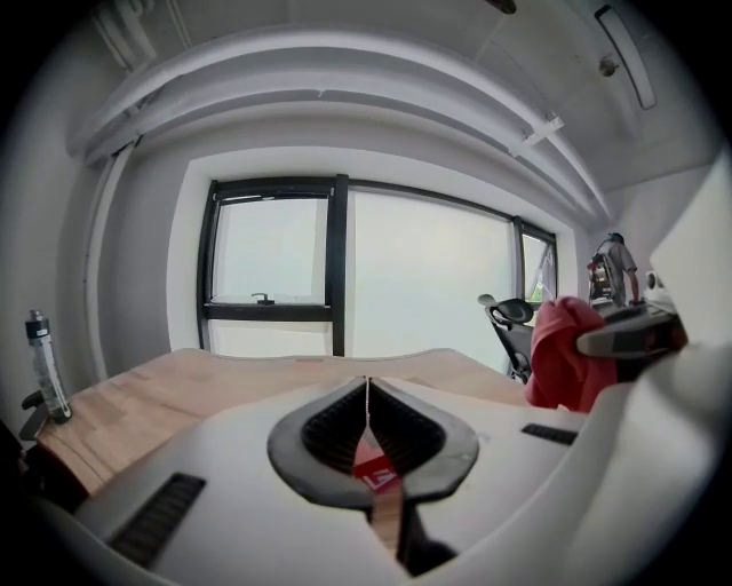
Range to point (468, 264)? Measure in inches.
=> 49.2 inches
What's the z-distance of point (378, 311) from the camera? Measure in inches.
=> 44.8 inches
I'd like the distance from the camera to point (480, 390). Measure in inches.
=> 16.3 inches
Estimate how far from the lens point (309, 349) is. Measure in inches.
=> 41.4 inches
